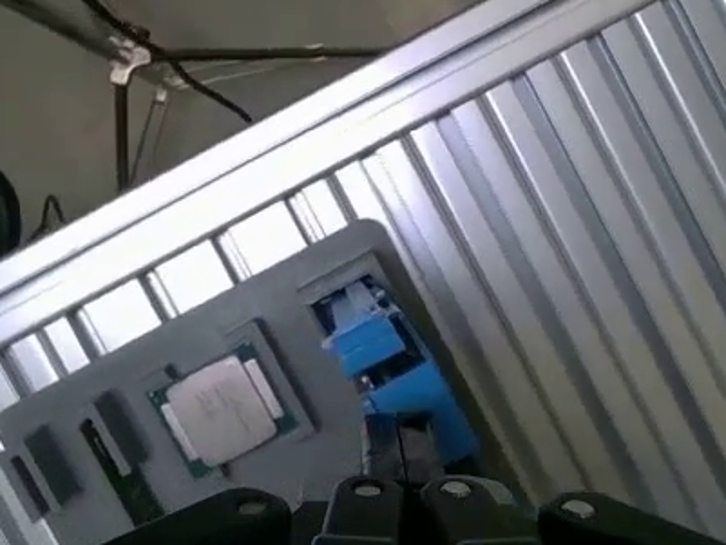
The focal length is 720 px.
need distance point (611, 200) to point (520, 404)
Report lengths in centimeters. 10.5 centimetres.
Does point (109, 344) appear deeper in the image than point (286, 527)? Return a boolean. True
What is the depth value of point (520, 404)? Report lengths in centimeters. 34.6 centimetres.
